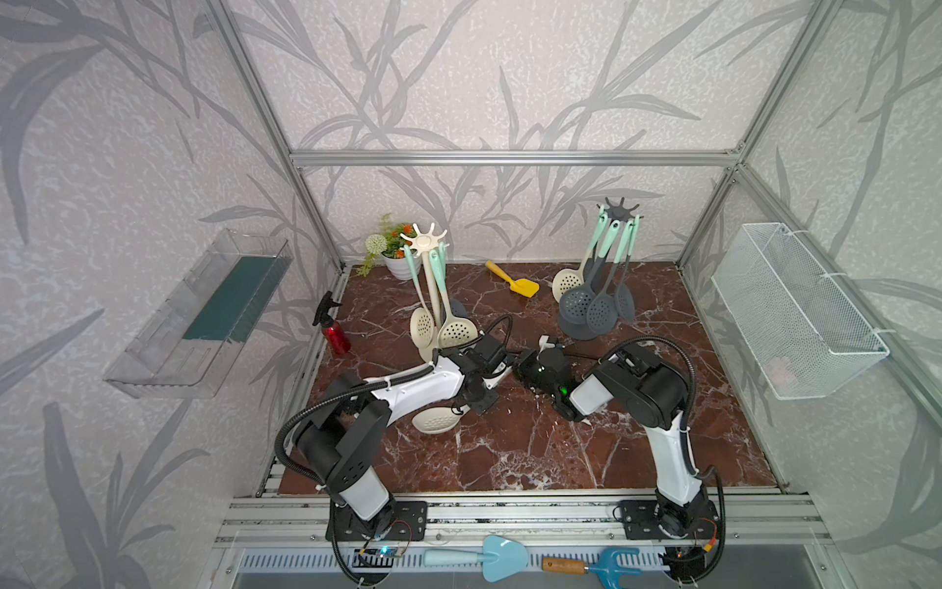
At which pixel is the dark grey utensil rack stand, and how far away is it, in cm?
(621, 212), 77.2 cm
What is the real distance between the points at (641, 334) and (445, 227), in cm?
68.4
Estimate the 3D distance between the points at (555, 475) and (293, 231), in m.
0.94
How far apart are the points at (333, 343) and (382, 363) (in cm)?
14.2
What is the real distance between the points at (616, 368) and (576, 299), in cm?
37.2
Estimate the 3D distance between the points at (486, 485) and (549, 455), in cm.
15.8
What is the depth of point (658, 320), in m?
1.08
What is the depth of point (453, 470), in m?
0.82
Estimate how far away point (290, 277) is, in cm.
100.6
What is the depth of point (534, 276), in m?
1.20
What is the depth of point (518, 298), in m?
1.13
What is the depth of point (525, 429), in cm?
87.8
